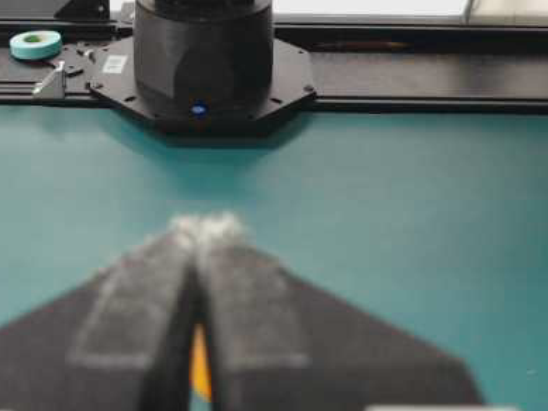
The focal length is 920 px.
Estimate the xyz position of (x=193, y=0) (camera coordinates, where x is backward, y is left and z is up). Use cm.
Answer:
(-72.0, 6.3, 16.2)

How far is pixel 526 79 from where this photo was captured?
2.984ft

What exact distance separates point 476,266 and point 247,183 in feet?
0.624

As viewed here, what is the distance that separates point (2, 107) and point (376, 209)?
0.356 m

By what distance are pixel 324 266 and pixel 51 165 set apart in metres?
0.249

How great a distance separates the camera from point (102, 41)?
93.1 cm

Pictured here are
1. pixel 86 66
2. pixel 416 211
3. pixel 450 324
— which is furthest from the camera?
pixel 86 66

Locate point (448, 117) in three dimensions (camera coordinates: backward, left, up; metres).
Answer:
(-0.844, -0.158, 0.080)

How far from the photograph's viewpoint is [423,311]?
0.596 m

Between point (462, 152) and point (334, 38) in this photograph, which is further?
point (334, 38)

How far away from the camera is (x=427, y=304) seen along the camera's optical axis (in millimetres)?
602

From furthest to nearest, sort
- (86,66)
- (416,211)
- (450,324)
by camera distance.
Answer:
(86,66) > (416,211) > (450,324)

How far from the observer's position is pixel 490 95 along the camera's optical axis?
2.864ft

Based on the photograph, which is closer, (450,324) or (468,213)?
(450,324)

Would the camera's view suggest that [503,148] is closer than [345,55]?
Yes

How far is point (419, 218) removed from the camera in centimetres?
69.2

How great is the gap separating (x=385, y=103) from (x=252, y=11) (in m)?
0.172

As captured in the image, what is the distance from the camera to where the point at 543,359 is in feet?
1.845

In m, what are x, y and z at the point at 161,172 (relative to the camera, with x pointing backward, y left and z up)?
(-0.731, 0.090, 0.027)

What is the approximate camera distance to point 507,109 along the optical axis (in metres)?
0.854

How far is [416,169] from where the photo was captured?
29.80 inches

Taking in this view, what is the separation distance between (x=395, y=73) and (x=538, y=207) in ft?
0.806

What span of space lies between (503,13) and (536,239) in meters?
0.433
